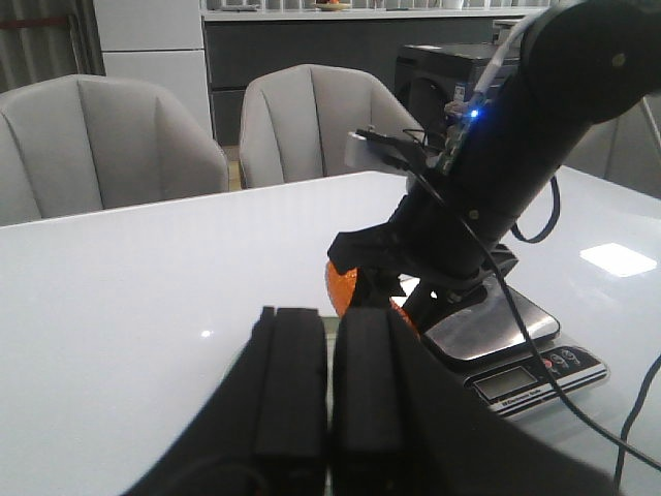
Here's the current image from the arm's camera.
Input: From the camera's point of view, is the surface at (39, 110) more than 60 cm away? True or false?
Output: True
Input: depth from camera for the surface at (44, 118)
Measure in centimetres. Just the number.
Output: 100.5
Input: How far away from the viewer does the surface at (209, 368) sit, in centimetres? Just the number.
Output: 49.7
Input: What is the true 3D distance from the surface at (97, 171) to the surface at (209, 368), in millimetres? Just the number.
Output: 738
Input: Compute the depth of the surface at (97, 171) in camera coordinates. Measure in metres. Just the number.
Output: 1.079
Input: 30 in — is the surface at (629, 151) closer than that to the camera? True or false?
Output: False
